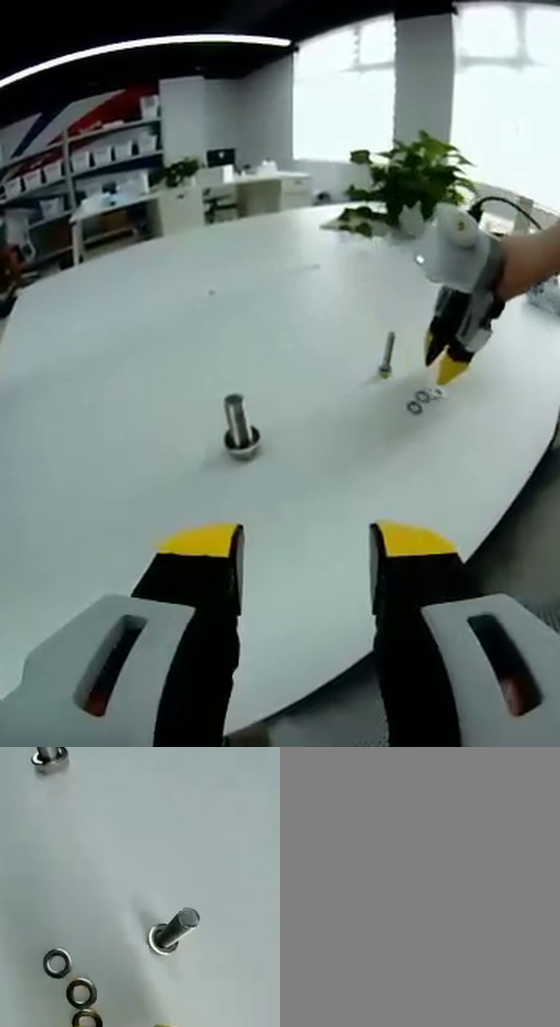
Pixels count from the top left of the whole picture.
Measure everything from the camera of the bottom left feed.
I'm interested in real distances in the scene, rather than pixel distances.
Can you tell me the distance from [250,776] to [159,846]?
6.60 inches

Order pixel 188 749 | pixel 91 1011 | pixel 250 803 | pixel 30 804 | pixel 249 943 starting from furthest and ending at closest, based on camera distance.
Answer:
pixel 188 749, pixel 250 803, pixel 30 804, pixel 249 943, pixel 91 1011

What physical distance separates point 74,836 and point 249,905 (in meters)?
0.14

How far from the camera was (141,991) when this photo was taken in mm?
130

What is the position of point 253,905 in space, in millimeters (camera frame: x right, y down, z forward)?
(88, 11, 160)

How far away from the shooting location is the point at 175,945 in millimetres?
139

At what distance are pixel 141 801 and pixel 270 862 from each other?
12.4 centimetres

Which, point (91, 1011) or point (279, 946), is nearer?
point (91, 1011)

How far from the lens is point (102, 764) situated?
207 millimetres

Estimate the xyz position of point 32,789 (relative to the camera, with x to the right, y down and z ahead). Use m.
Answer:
(-0.098, -0.099, 0.189)

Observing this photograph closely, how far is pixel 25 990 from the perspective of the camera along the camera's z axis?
0.400 ft

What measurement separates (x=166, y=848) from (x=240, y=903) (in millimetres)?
69

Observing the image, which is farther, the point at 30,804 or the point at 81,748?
the point at 81,748

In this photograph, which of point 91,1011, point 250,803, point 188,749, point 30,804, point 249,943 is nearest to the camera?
point 91,1011

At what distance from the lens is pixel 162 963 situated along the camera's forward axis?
0.14 meters

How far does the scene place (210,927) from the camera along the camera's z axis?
150 millimetres

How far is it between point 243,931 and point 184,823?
0.10 metres

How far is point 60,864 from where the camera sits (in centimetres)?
15.8

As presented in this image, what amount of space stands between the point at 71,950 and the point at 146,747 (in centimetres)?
22.7

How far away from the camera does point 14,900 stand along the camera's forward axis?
14.5 cm

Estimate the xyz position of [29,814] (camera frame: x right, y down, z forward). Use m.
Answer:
(-0.093, -0.067, 0.176)

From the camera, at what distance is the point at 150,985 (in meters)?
0.13

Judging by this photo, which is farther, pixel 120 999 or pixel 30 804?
pixel 30 804
